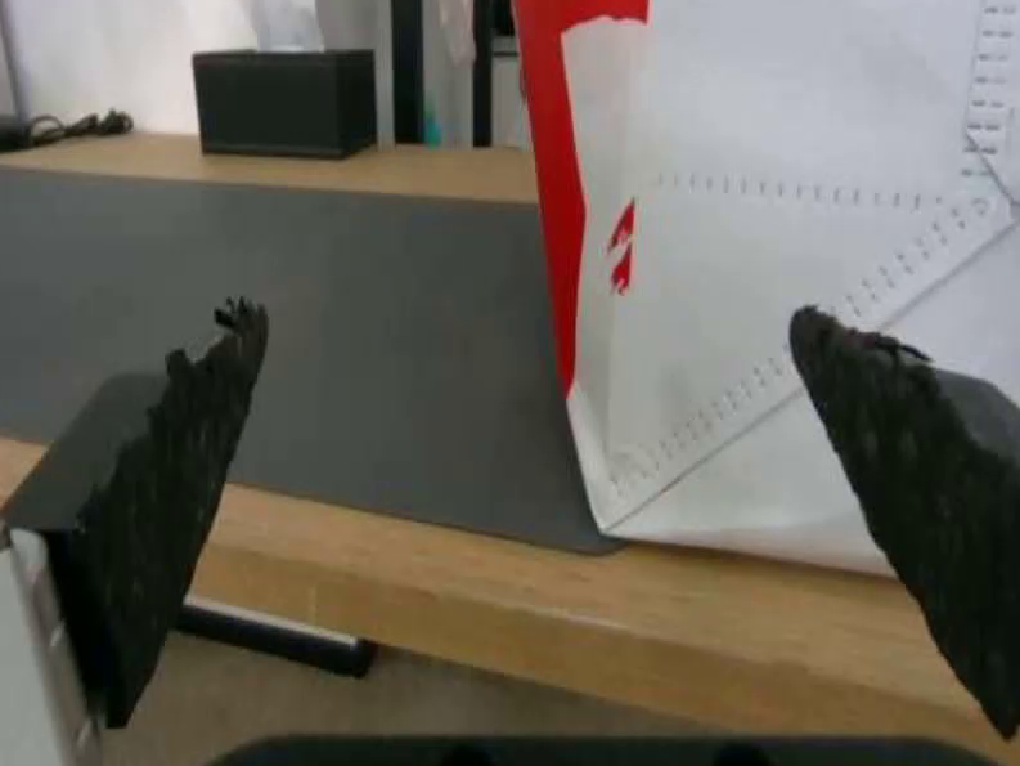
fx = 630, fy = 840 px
In this image, the depth of the black tissue box is roughly 31.1 in.
From where the picture was taken, the bag near (809,77) is about 7.5 in away.
